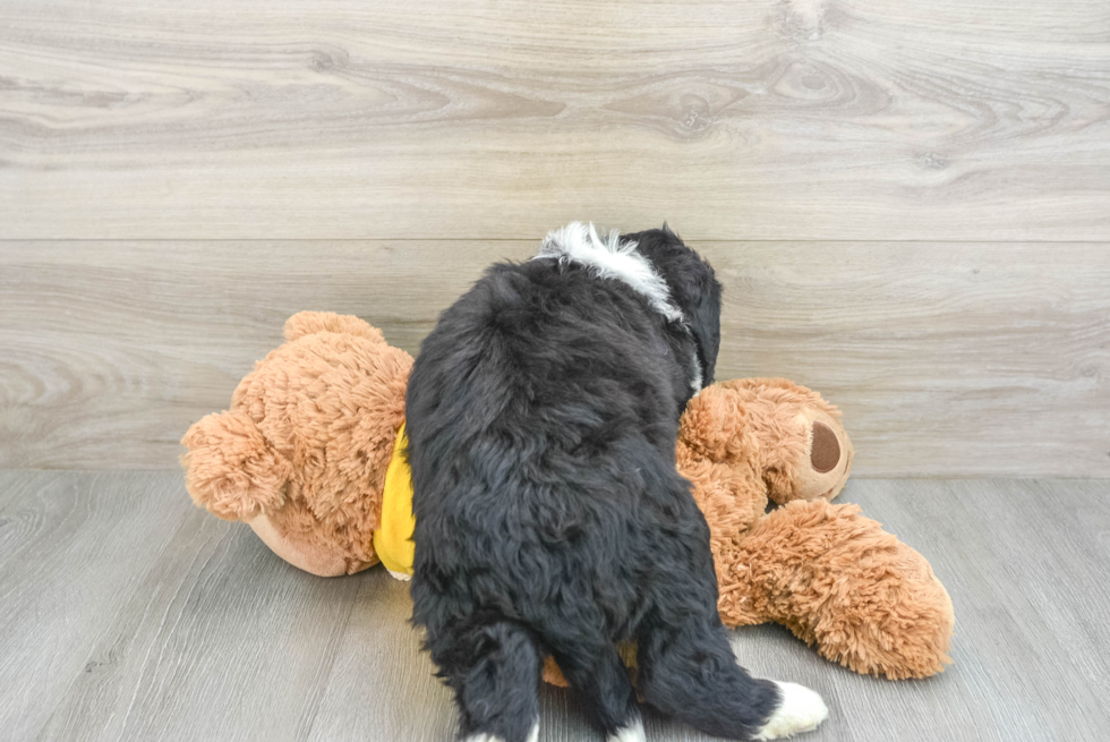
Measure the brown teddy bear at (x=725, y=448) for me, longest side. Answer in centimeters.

46.0 cm

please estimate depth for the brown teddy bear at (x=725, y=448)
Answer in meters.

0.679 m

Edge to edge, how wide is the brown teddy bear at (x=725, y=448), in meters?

0.203 m

